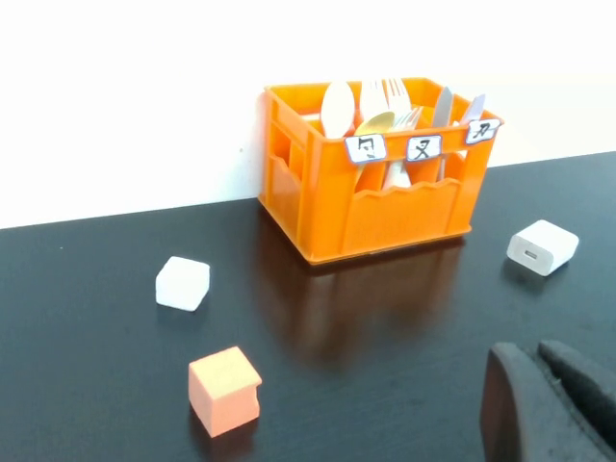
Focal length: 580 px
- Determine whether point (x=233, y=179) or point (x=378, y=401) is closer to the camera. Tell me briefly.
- Point (x=378, y=401), by the look of it.
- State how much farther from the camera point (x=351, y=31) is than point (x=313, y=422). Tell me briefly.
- Looks like 0.212 metres.
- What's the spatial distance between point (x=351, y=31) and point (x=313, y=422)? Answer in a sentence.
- I'd say 0.410 metres.
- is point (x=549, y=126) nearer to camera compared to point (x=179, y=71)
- nope
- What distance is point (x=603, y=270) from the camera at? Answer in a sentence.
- It's roughly 0.617 metres from the lens.
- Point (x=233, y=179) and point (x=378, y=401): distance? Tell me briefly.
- Estimated: 0.321 metres.
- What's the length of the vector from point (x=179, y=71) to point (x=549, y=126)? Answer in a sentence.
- That's roughly 0.537 metres.
